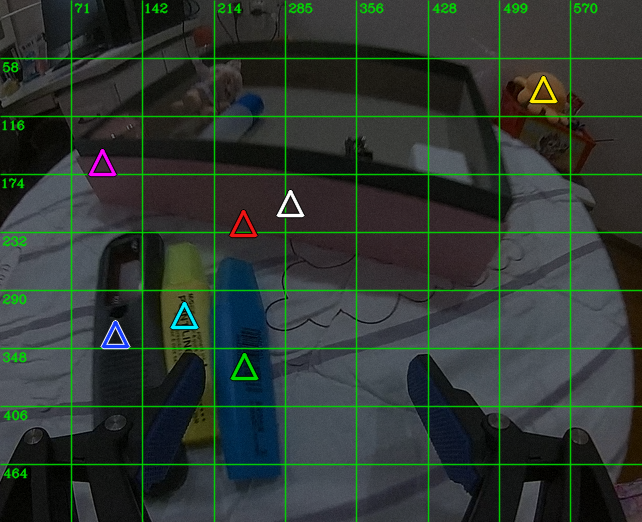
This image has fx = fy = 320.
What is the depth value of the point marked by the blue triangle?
12.4 centimeters
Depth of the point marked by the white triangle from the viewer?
15.7 centimeters
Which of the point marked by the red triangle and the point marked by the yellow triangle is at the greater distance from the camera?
the point marked by the yellow triangle
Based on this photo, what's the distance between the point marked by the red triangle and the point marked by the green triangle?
9.0 centimeters
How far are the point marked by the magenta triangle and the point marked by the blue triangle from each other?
12.5 centimeters
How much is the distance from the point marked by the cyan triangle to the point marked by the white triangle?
7.5 centimeters
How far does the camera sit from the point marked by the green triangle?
11.6 centimeters
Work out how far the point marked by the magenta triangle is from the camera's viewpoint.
17.2 centimeters
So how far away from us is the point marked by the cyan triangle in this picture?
13.3 centimeters
